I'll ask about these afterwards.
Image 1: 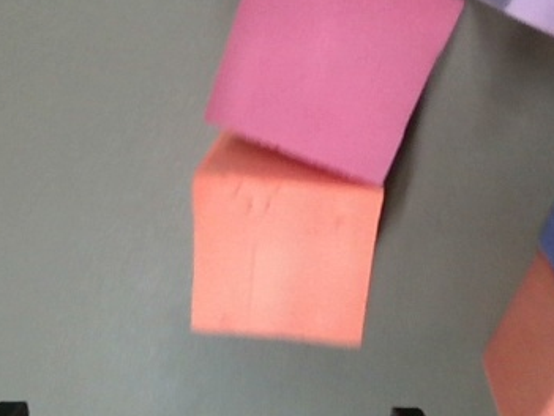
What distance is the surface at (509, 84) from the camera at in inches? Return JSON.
{"estimate_in": 9.1}

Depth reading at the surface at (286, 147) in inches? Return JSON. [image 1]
{"estimate_in": 7.4}

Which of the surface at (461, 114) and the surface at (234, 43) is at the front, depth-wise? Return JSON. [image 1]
{"estimate": "surface at (234, 43)"}

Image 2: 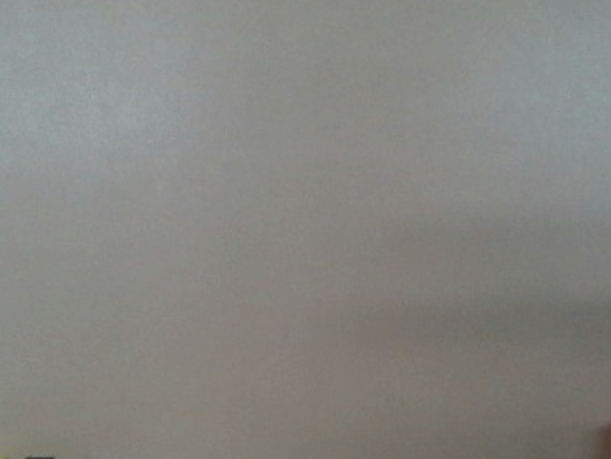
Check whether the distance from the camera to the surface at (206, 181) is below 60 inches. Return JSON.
{"estimate": true}

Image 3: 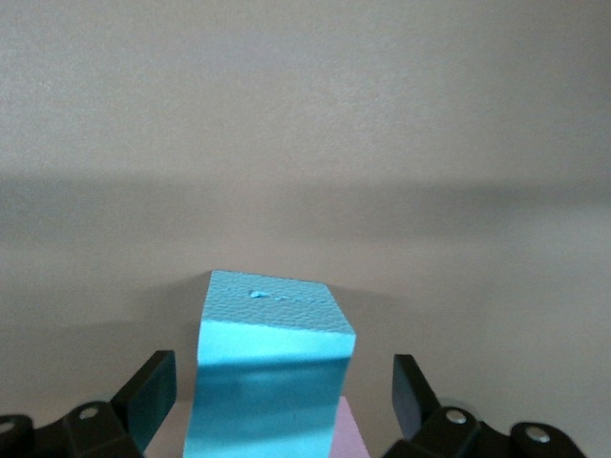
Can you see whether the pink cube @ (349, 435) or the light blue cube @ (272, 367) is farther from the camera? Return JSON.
{"estimate": "pink cube"}

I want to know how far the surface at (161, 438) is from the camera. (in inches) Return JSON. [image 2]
{"estimate_in": 25.2}

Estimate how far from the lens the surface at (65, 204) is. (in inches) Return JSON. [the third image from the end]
{"estimate_in": 10.6}

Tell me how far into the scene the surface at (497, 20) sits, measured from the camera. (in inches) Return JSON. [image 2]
{"estimate_in": 23.8}

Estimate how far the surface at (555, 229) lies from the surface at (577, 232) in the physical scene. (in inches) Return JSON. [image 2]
{"estimate_in": 0.9}

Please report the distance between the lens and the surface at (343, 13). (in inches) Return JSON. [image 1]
{"estimate_in": 6.8}

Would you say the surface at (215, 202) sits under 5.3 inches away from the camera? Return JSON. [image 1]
{"estimate": false}

